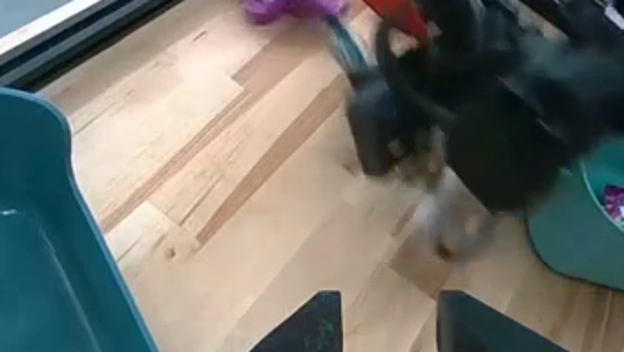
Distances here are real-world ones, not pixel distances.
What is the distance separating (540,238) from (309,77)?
0.681ft

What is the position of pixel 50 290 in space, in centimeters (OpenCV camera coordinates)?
(-13.3, 5.9, 30.3)

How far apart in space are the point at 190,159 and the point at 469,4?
190mm

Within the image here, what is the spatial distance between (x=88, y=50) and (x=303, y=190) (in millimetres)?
168

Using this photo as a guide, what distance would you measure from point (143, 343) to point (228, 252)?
0.101 meters

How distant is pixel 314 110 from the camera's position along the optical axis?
1.435ft

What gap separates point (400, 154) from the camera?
35.4 centimetres

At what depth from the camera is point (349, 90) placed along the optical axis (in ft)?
1.509

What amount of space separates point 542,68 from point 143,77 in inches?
10.07

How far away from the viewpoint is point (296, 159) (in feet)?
1.331

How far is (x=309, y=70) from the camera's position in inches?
18.11

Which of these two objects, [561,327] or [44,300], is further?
[561,327]

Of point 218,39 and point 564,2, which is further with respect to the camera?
point 564,2

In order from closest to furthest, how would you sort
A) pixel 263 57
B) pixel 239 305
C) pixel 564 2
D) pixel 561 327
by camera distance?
1. pixel 239 305
2. pixel 561 327
3. pixel 263 57
4. pixel 564 2

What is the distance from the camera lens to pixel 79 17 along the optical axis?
1.315 ft

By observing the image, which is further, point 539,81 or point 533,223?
point 533,223

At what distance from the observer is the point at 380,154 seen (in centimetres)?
35.0

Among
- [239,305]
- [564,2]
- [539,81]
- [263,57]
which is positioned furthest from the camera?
[564,2]

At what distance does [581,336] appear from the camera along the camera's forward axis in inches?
15.52

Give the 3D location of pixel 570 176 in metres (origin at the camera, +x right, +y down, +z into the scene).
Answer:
(0.166, 0.000, 0.371)

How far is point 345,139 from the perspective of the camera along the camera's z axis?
0.431 meters

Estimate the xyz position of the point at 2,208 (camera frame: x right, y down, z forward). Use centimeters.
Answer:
(-16.1, 1.8, 31.5)

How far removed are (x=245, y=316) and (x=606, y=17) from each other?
0.248 metres
